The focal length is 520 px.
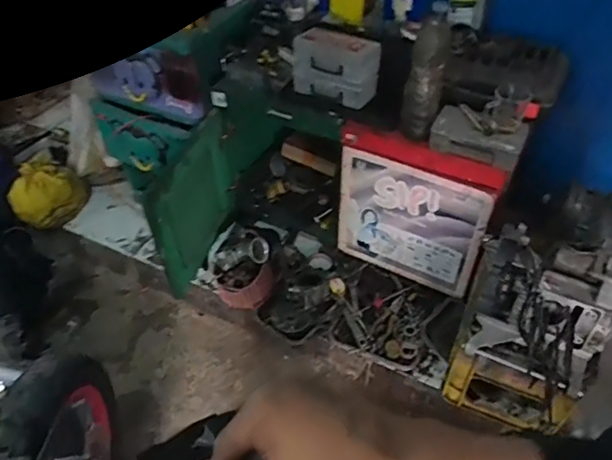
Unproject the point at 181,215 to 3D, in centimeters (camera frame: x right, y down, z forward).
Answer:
(-32.6, -3.7, 136.8)

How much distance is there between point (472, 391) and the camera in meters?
1.30

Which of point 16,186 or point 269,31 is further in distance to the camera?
point 16,186

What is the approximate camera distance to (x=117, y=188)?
1781mm

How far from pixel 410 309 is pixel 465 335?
29.3cm

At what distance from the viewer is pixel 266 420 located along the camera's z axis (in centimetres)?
28.2

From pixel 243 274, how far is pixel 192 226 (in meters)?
0.19

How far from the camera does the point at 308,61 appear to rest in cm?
124.4

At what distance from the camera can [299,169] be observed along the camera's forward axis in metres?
1.67

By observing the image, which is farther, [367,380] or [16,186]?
[16,186]

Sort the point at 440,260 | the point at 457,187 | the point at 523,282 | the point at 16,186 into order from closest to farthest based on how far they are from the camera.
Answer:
the point at 523,282
the point at 457,187
the point at 440,260
the point at 16,186

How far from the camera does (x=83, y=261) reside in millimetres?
1782

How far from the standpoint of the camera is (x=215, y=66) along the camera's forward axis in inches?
54.95

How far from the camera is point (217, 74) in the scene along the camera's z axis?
4.630ft

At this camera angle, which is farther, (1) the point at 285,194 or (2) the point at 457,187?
(1) the point at 285,194

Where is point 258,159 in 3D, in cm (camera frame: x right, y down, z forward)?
(-15.4, -22.7, 168.9)

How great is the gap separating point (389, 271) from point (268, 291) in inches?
14.02

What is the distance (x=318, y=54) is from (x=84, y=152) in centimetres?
92.5

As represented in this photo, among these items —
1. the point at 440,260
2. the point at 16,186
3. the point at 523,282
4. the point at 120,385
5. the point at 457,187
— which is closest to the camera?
the point at 523,282

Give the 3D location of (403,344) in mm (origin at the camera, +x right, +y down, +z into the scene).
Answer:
(257, 303, 1388)

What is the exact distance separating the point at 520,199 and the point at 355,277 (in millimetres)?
493

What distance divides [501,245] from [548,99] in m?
0.33

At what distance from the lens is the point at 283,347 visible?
162.3cm
